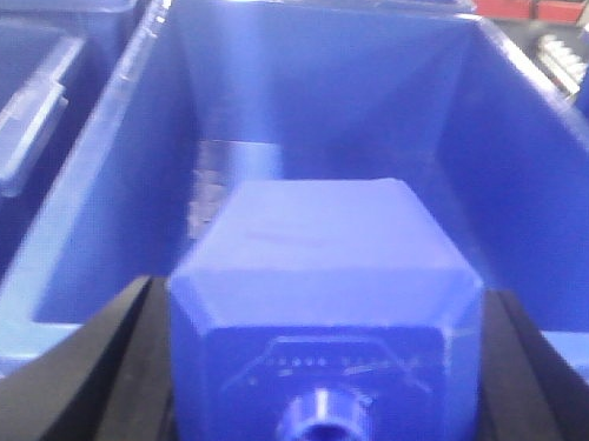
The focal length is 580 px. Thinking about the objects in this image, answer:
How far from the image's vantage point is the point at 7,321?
237 mm

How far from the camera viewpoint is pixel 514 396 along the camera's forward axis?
0.083 meters

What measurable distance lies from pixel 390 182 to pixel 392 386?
0.063 meters

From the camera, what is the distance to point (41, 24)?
0.496 metres

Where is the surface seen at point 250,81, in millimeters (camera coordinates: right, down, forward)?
(-49, -154, 639)

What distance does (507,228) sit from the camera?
1.692 ft

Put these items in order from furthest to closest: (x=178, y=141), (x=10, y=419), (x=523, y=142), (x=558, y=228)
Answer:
(x=178, y=141) → (x=523, y=142) → (x=558, y=228) → (x=10, y=419)

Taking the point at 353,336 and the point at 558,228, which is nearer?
the point at 353,336

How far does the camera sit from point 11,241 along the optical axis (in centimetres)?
34.4

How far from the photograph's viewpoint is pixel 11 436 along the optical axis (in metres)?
0.066

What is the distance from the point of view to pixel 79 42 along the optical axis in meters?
0.484

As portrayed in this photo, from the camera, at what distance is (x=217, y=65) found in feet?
2.054

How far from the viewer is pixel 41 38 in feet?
1.628

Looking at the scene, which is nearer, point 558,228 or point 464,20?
point 558,228

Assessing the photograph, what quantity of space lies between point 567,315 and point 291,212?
374 millimetres

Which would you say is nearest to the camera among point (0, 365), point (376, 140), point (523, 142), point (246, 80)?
point (0, 365)

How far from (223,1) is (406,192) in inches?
20.58

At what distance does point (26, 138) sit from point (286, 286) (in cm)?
32.5

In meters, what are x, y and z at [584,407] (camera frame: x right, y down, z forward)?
(0.039, 0.025, 0.080)

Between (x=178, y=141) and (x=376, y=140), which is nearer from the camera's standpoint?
(x=178, y=141)

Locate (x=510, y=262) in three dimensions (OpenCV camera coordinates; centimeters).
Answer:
(18.9, 3.7, 50.6)

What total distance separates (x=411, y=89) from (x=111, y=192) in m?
0.405
